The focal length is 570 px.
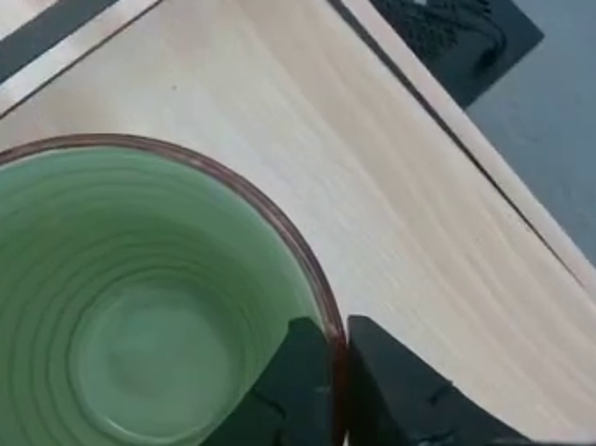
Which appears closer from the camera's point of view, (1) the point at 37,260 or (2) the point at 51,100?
(1) the point at 37,260

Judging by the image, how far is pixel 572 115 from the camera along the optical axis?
4.611 feet

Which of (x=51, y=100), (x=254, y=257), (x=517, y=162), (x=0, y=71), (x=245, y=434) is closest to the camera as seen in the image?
(x=245, y=434)

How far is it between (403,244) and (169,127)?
97mm

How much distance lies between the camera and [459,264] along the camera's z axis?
217 millimetres

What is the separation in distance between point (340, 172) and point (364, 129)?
0.020m

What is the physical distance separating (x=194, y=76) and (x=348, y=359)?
6.09 inches

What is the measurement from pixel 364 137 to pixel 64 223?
12.4 cm

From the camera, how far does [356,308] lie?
0.684 feet

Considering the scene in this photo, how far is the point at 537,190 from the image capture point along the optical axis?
1.357 metres

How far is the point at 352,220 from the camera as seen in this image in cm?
21.4

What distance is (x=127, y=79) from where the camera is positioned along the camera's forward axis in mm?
213

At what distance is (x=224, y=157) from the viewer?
8.34 inches

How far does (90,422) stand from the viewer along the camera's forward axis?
0.138 m

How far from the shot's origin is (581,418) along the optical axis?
0.699 ft

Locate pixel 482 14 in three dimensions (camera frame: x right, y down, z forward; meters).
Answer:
(0.226, -0.256, 0.723)

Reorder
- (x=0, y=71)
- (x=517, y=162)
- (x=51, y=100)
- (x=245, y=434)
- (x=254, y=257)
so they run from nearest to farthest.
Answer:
(x=245, y=434), (x=254, y=257), (x=0, y=71), (x=51, y=100), (x=517, y=162)

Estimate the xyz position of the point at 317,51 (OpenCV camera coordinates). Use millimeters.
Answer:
(7, -66, 224)

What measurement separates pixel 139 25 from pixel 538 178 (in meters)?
1.301

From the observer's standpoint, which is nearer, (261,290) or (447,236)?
(261,290)

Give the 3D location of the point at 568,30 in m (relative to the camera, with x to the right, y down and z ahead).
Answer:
(0.663, -0.472, 1.449)

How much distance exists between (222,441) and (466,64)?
720 millimetres
